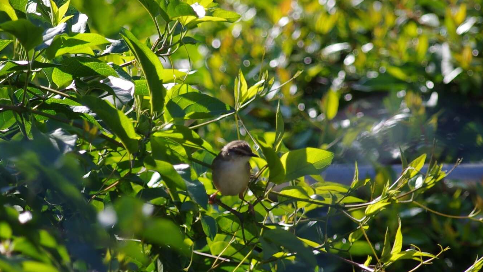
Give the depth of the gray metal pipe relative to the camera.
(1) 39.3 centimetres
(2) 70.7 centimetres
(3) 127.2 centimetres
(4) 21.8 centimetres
3
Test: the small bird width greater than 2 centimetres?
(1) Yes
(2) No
1
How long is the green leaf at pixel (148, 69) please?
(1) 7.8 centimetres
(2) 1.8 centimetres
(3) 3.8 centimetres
1
